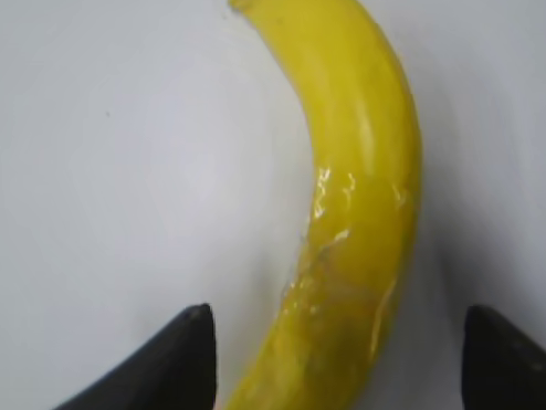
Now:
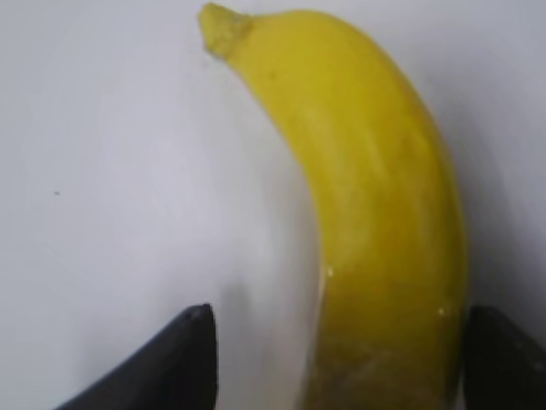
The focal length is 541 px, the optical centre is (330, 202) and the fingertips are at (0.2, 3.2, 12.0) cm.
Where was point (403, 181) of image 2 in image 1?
[374, 103]
